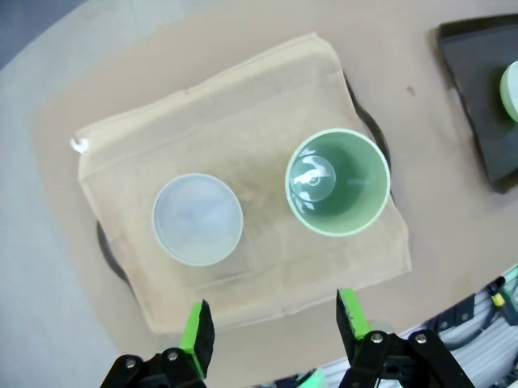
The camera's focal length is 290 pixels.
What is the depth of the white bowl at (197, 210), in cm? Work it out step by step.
True size ≈ 12.4 cm
Opposite edges: (197, 173), (197, 266)
Size in the image = 266 - 173 = 93 px
Distance from the camera = focal length · true size / size in the image = 290 · 12.4 / 93 = 38.7 cm
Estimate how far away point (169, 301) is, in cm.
40.2
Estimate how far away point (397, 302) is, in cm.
43.6
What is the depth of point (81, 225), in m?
0.392
